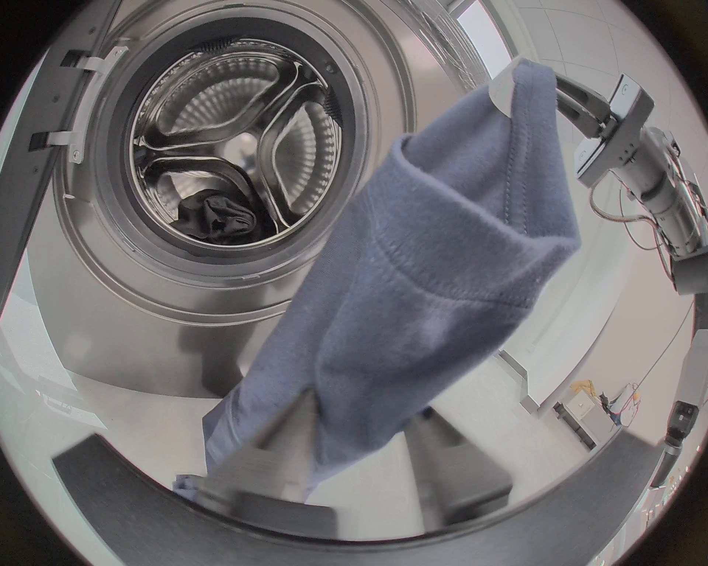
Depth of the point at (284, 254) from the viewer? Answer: 237 mm
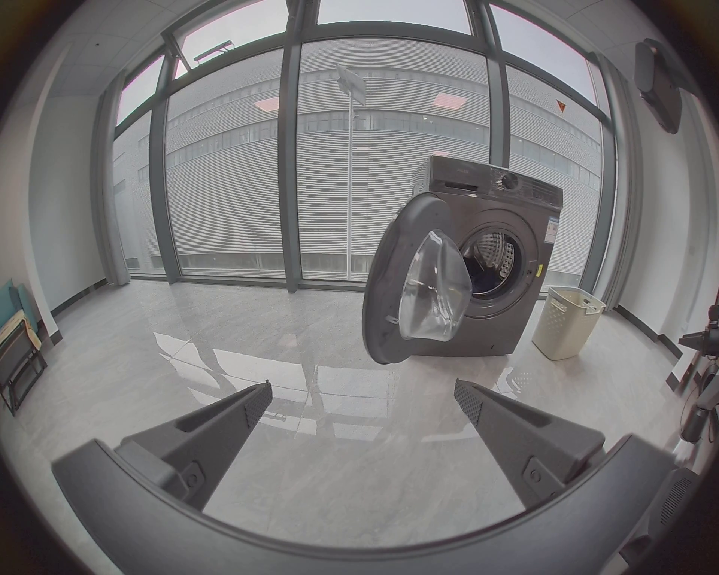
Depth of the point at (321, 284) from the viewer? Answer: 1516 mm
